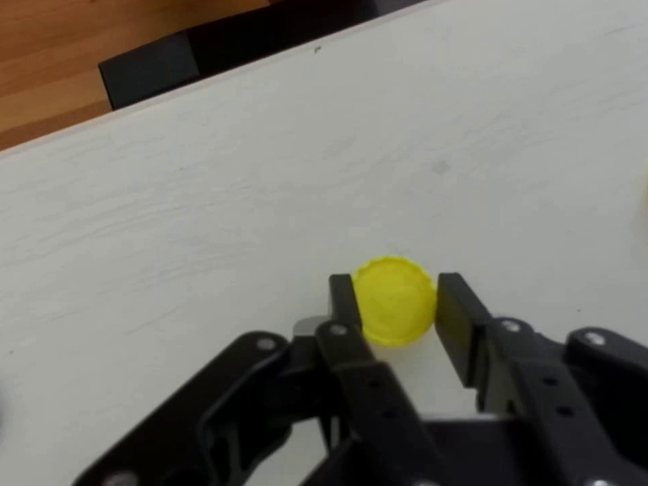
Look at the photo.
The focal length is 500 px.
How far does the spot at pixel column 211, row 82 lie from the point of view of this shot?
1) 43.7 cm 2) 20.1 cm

2) 20.1 cm

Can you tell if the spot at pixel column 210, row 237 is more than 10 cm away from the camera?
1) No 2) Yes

2) Yes

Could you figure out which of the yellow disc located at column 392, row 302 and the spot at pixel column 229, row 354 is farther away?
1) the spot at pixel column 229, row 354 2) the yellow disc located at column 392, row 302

2) the yellow disc located at column 392, row 302

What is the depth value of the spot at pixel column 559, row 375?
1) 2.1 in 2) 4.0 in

2) 4.0 in

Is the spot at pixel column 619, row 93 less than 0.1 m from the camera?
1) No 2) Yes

1) No

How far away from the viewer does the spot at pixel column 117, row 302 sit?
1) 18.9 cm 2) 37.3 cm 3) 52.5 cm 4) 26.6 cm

1) 18.9 cm

